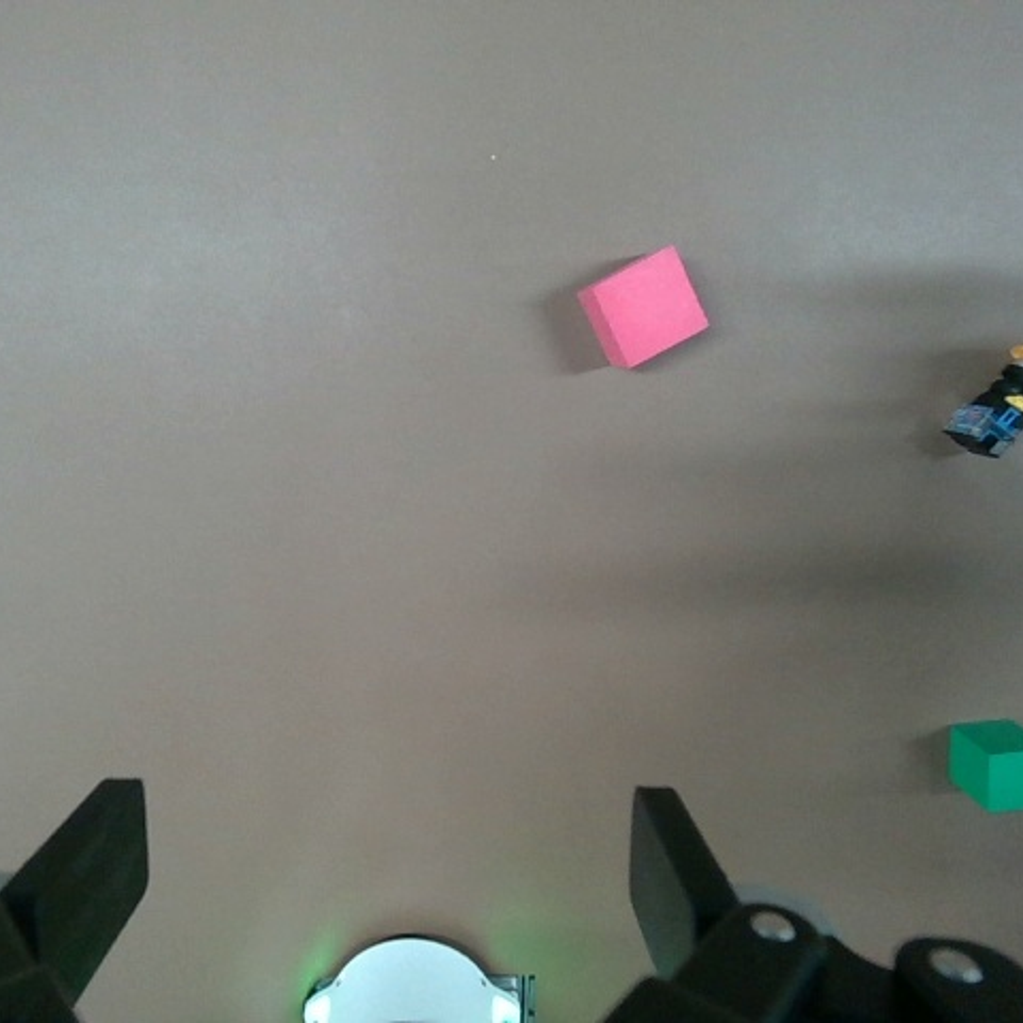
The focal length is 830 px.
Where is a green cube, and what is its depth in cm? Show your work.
Position in the image: (1000, 761)
Endpoints: (1001, 721), (1001, 810)
Size in pixels = 810 − 721 = 89 px
Physical size ≈ 7.0 cm
Distance from the camera = focal length × physical size ÷ size in pixels = 830 × 7.0 ÷ 89 = 65.3 cm
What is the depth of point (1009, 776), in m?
0.62
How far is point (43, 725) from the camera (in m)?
0.68
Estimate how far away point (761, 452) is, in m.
0.62
